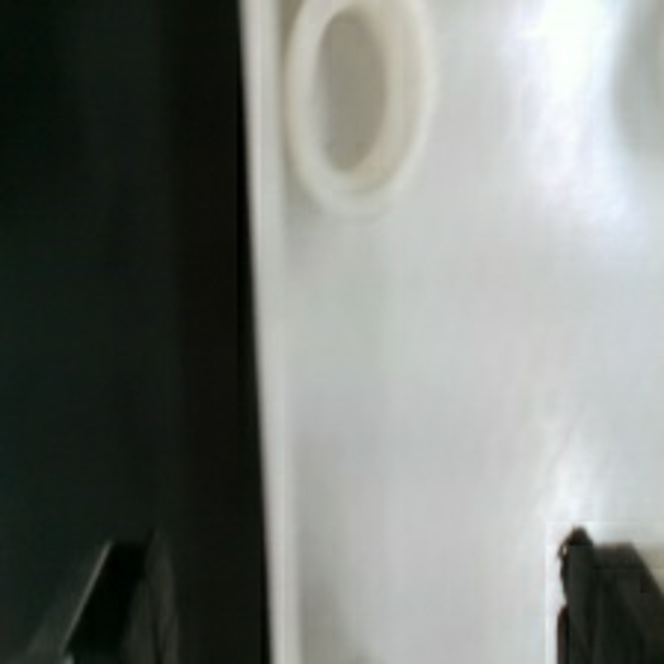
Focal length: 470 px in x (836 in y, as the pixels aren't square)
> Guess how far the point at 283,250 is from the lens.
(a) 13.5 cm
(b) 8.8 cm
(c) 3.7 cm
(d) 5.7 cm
(a) 13.5 cm
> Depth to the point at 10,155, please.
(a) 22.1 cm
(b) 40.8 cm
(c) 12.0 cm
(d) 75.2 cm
(c) 12.0 cm
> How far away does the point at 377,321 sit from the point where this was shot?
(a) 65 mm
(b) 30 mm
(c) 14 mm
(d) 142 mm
(d) 142 mm
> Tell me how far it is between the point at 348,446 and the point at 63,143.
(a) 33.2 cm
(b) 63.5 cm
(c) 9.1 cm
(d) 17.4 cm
(c) 9.1 cm
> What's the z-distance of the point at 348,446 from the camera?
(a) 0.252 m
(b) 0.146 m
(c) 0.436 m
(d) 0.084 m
(b) 0.146 m
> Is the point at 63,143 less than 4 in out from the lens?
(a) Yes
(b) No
(b) No
